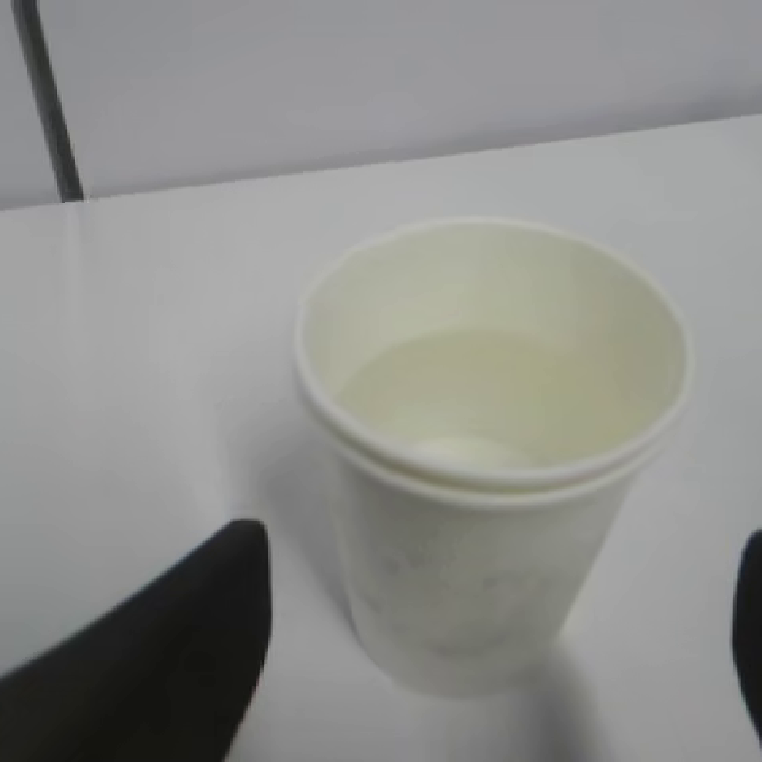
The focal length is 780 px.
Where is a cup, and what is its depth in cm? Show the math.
Location: (467, 308)
Endpoints: (462, 220), (555, 633)
Size in pixels = sqrt((555 - 462)**2 + (633 - 220)**2) = 423 px
True size ~ 9.5 cm
Depth = focal length * true size / size in pixels = 780 * 9.5 / 423 = 17.5 cm
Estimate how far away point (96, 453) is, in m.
0.223
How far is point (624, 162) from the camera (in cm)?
41.2
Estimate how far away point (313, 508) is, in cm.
21.6
